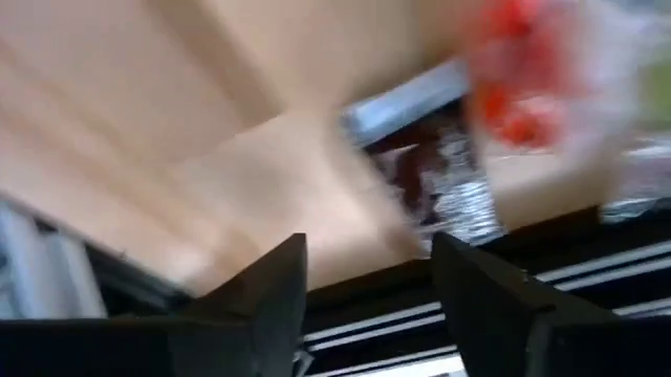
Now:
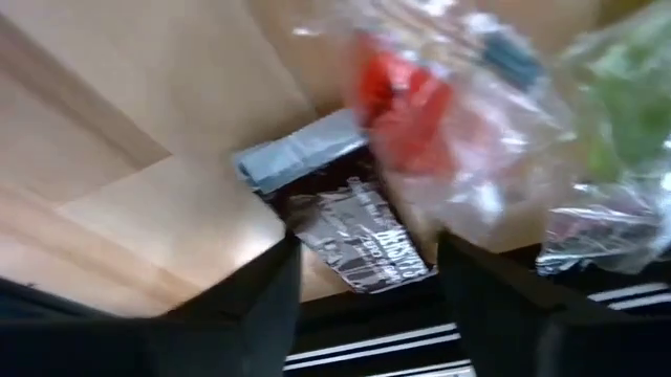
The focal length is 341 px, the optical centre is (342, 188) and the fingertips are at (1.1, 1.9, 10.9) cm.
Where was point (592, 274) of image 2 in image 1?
[662, 221]
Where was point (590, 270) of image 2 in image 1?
[662, 216]
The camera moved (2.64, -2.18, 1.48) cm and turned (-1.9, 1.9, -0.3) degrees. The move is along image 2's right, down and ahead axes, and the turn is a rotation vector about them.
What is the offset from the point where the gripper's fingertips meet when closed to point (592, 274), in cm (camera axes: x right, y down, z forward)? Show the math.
Same point in image 1: (662, 221)
Lens distortion: small
Corrected for the turn = (662, 221) rotated by (1.9, -1.9, 0.3) degrees = (640, 210)
Disparity in y = 210 − 274 = -64 px
Pixels from centre = 210 − 188 = 22 px
Depth = (focal length × move down − pixels from centre × move ahead) ÷ disparity = (341 × (-2.18) − 22 × 1.48) ÷ (-64) = (-743.38 − 32.56) ÷ (-64) = -775.94 ÷ (-64) = 12.1 cm
Right of the camera = (x − centre x) × depth ÷ focal length = (592 − 342) × 12.1 ÷ 341 = 8.9 cm
Down from the camera = (y − centre y) × depth ÷ focal length = (274 − 188) × 12.1 ÷ 341 = 3.1 cm
Offset = (right, down, depth) − fingertips = (8.9, 3.1, 12.1) − (1.1, 1.9, 10.9) = (7.8, 1.2, 1.2) cm
Between the fingers? no
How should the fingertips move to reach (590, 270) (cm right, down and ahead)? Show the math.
Same point in image 1: (662, 216)
Lens distortion: small
Corrected for the turn = (662, 216) rotated by (1.9, -1.9, 0.3) degrees = (641, 206)
Disparity in y = 206 − 270 = -64 px
Pixels from centre = 206 − 188 = 18 px
Depth = (focal length × move down − pixels from centre × move ahead) ÷ disparity = (341 × (-2.18) − 18 × 1.48) ÷ (-64) = (-743.38 − 26.64) ÷ (-64) = -770.02 ÷ (-64) = 12.0 cm
Right of the camera = (x − centre x) × depth ÷ focal length = (590 − 342) × 12.0 ÷ 341 = 8.7 cm
Down from the camera = (y − centre y) × depth ÷ focal length = (270 − 188) × 12.0 ÷ 341 = 2.9 cm
Offset = (right, down, depth) − fingertips = (8.7, 2.9, 12.0) − (1.1, 1.9, 10.9) = (7.6, 1.0, 1.1) cm
Between the fingers? no
